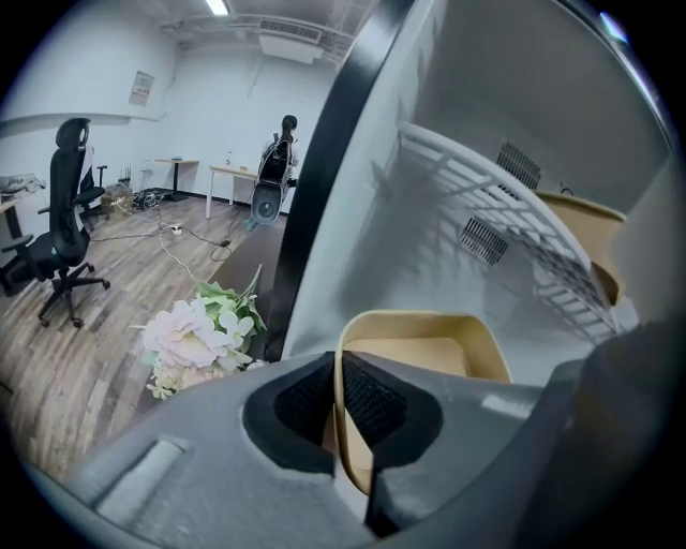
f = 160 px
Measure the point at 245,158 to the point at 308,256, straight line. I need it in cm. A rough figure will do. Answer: ~338 centimetres
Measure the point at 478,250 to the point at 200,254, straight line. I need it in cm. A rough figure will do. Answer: ~198 centimetres
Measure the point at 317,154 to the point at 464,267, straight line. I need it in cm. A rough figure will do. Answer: ~29 centimetres
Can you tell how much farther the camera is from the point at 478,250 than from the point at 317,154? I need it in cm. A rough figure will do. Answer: ~16 centimetres
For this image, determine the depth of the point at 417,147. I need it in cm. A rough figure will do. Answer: ~9 centimetres
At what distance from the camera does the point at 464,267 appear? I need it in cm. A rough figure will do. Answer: ~24 centimetres
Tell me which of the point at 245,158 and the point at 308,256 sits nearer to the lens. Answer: The point at 308,256
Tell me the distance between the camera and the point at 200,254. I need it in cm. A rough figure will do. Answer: ~134 centimetres
